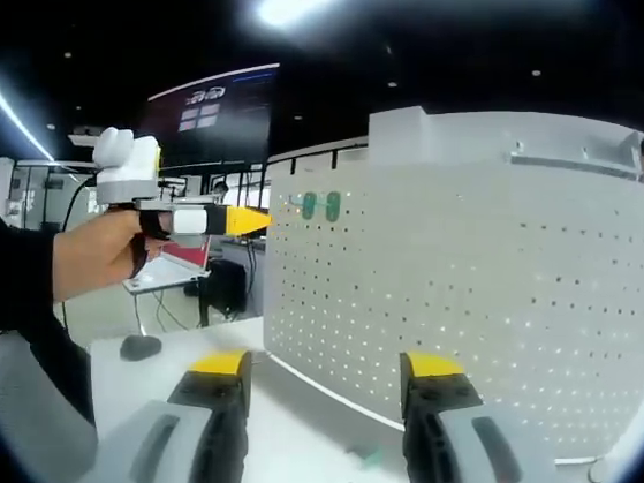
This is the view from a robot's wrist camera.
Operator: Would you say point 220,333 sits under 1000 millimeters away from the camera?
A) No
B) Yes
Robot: B) Yes
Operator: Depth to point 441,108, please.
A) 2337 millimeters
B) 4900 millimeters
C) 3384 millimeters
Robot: A) 2337 millimeters
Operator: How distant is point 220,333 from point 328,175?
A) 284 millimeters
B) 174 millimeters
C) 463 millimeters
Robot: C) 463 millimeters
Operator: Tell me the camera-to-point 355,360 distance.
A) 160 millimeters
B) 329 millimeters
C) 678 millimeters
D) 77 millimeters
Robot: B) 329 millimeters
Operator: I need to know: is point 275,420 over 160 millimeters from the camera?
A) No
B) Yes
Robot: B) Yes
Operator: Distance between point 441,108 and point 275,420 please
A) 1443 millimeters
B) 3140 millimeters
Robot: B) 3140 millimeters
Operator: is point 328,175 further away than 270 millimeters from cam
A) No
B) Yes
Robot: B) Yes
